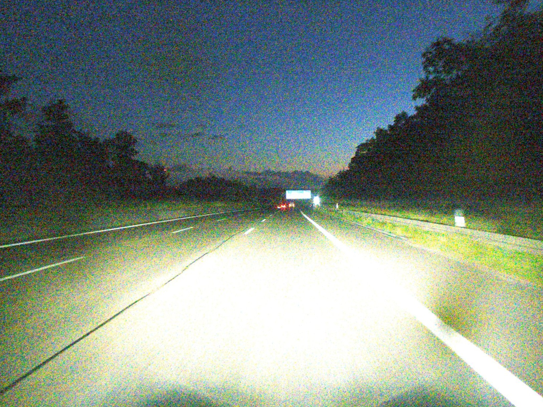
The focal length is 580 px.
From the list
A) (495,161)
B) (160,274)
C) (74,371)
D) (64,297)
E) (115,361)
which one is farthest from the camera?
(495,161)

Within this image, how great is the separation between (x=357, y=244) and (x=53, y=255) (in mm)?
10176

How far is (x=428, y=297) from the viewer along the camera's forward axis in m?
9.39

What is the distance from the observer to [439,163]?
31252 mm

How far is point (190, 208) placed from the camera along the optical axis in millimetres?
61531

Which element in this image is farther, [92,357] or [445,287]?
[445,287]

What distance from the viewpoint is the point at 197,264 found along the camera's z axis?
14.3 m

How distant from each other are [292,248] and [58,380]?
14352 millimetres

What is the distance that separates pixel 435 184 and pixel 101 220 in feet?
61.6

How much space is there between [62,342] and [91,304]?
244cm

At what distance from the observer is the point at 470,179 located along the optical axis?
86.0ft

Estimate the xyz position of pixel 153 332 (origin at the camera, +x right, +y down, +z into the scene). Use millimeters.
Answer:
(-1399, 1455, 6936)

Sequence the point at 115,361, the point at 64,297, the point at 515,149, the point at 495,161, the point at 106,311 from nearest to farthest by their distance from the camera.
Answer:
1. the point at 115,361
2. the point at 106,311
3. the point at 64,297
4. the point at 515,149
5. the point at 495,161

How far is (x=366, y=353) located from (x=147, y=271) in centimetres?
803

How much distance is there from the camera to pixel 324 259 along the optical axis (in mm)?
15630

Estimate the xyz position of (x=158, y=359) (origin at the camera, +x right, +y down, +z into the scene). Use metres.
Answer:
(-1.11, 1.47, 5.74)

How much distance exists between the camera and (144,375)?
521 centimetres

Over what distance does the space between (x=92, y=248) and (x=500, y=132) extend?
1581 cm

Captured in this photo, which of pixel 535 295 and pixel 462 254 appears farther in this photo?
pixel 462 254

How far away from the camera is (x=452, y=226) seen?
60.9 ft

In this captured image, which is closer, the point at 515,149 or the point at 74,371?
the point at 74,371

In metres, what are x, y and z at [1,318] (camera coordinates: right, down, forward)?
(-3.54, 1.45, 7.76)

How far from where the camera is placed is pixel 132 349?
6141mm
